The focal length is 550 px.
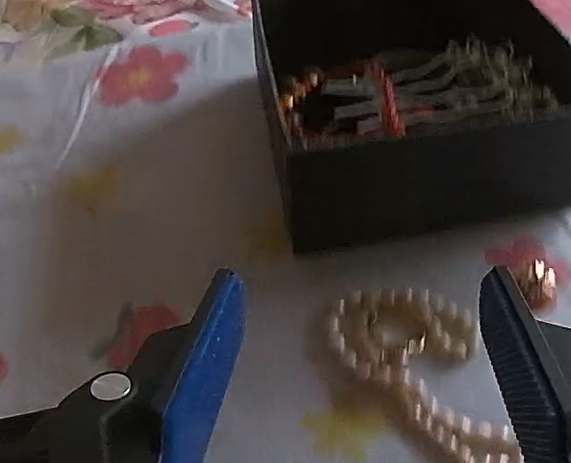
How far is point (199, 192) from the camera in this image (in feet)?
0.76

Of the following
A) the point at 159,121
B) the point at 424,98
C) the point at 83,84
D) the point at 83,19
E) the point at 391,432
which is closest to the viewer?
the point at 391,432

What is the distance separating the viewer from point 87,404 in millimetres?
78

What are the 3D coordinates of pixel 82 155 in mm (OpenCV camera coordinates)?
(-99, -33, 251)

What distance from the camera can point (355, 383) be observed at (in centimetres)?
17.4

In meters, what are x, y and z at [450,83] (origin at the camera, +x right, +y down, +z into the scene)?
(0.074, -0.066, 0.232)

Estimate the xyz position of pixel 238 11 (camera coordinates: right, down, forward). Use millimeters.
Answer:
(-82, -347, 821)

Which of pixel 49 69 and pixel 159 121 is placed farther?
pixel 49 69

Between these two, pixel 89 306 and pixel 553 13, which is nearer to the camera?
pixel 89 306

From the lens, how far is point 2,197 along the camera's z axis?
0.773 ft

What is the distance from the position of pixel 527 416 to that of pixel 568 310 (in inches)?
4.61

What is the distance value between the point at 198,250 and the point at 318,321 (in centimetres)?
5.5

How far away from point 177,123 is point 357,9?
0.348 feet

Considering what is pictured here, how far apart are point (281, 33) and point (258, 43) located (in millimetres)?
38

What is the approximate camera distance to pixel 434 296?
192 mm

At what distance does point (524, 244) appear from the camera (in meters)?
0.20

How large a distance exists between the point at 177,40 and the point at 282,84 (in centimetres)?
9.4

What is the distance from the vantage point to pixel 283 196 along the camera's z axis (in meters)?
0.20

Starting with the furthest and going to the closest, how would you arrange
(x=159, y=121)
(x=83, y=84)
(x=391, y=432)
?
(x=83, y=84) → (x=159, y=121) → (x=391, y=432)

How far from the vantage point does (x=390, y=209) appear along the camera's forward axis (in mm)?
192

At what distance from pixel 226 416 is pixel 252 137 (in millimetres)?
132

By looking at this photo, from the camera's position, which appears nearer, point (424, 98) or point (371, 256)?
point (371, 256)

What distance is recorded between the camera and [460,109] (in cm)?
21.8
